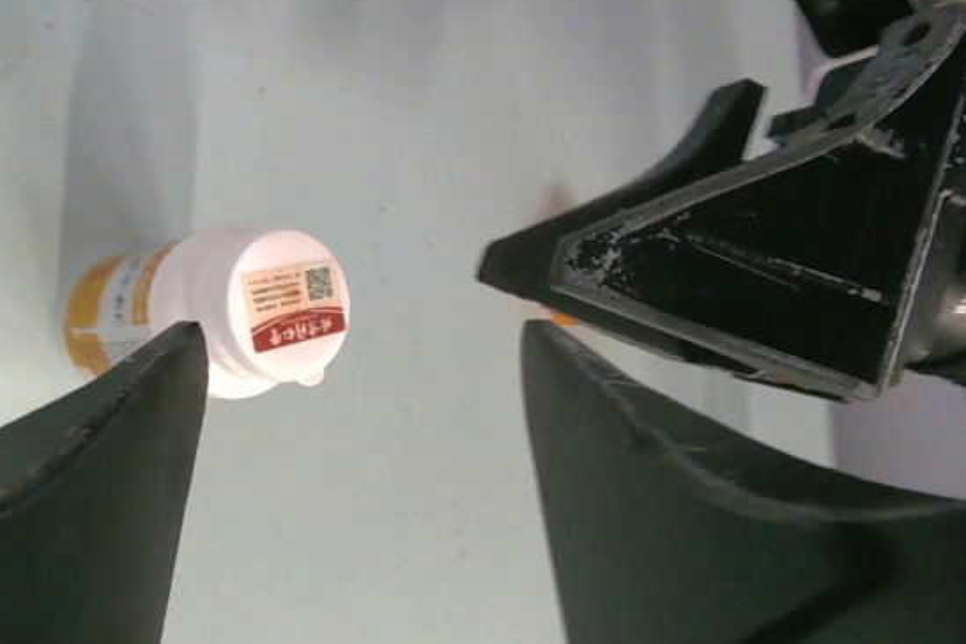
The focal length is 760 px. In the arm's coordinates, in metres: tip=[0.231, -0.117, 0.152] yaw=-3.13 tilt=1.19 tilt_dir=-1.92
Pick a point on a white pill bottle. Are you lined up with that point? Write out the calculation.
White pill bottle: at (232, 278)
Going straight down, the gripper lands at: (227, 349)
Offset right in the image ~ 0.001 m
Offset up in the image ~ 0.018 m
Image right, in the arm's axes = (cos(yaw), sin(yaw)) = (cos(-3.13), sin(-3.13)) = (-1.000, -0.012)
Image up, in the arm's axes = (-sin(yaw), cos(yaw)) = (0.012, -1.000)
Move = offset right * image right + offset up * image up = 0.001 * (-1.000, -0.012) + 0.018 * (0.012, -1.000) = (-0.001, -0.018) m
Goal = tip + move = (0.231, -0.117) + (-0.001, -0.018) = (0.230, -0.135) m
Distance to move = sqrt((-0.001)**2 + (-0.018)**2) = 0.018 m
Lined up (within 0.02 m)? 0.018 < 0.02, so yes
